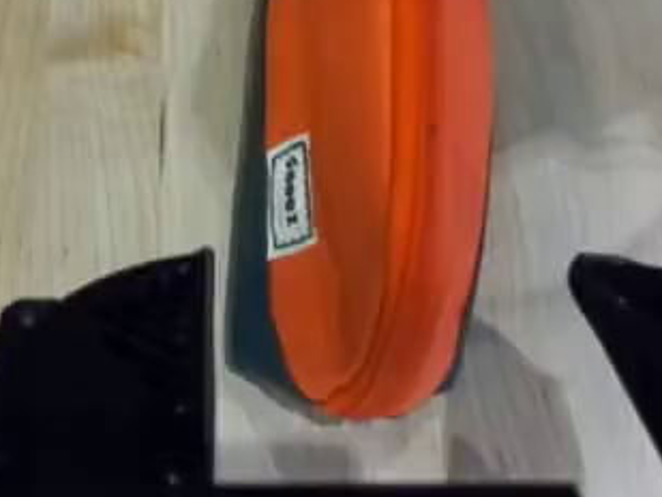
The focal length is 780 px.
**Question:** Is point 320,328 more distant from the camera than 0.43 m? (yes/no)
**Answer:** no

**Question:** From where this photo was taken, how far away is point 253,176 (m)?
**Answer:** about 0.293 m

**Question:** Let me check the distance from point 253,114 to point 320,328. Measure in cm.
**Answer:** about 10.9 cm

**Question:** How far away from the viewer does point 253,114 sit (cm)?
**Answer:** about 30.2 cm

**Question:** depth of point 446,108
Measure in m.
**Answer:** about 0.210 m

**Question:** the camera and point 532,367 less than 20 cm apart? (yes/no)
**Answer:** no

